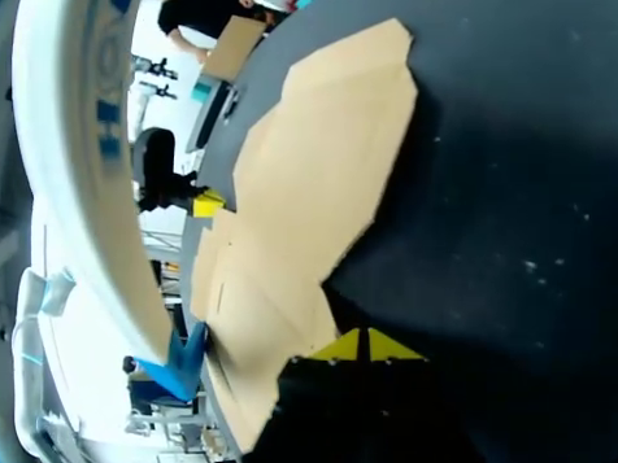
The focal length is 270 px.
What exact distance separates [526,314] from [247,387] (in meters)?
0.234

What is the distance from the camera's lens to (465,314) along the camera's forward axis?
0.081 metres

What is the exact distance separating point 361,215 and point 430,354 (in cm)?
7.2

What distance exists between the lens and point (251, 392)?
212 millimetres

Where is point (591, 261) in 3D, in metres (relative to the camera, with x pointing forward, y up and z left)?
(0.047, -0.010, -0.082)

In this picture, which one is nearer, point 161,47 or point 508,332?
point 508,332

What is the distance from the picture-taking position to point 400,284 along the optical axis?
109 mm

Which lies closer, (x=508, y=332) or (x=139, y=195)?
(x=508, y=332)

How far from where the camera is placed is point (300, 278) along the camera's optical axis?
171 millimetres

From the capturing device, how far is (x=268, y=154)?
10.53 inches

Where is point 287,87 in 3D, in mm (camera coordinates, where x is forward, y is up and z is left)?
(273, 159, 30)

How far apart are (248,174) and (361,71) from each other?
17.5cm

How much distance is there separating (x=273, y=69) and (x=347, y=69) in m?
0.256

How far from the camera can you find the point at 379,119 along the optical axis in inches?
5.37

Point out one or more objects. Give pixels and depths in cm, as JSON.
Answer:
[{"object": "cardboard", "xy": [317, 153], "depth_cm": 18.5}]

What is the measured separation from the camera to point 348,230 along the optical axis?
5.42 inches

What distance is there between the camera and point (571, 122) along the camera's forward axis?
5.5cm

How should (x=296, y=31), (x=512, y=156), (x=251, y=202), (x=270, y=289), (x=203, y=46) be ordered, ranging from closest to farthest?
(x=512, y=156) → (x=270, y=289) → (x=251, y=202) → (x=296, y=31) → (x=203, y=46)
